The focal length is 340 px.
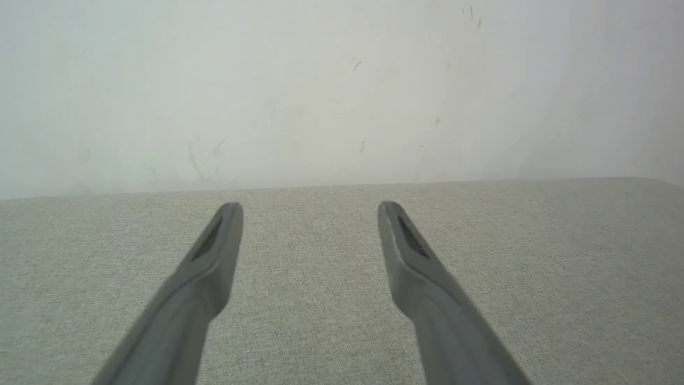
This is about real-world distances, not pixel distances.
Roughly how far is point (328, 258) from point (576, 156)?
0.649 meters

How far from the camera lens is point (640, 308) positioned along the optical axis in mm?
280

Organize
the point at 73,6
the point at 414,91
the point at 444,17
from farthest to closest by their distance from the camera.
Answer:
the point at 414,91 > the point at 444,17 > the point at 73,6

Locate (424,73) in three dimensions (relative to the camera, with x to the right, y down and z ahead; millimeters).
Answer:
(124, -179, 516)

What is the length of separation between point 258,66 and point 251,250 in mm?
270

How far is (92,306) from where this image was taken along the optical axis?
222 millimetres

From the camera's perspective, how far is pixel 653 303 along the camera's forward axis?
0.288 meters

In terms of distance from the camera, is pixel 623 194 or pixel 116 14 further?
pixel 623 194

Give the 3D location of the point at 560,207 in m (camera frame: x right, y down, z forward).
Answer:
(0.260, 0.018, 0.426)

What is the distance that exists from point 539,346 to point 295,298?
16.3cm

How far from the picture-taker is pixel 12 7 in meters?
0.334

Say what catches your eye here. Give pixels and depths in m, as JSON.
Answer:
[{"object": "scuffed white wall", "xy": [309, 46], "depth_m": 0.449}]

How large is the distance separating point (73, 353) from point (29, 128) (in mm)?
373

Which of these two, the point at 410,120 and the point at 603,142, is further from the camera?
the point at 603,142

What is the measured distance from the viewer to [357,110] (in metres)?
0.520

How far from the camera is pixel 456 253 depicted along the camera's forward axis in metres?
0.312

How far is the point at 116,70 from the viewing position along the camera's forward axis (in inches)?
15.73

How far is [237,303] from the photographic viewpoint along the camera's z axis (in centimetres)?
23.7
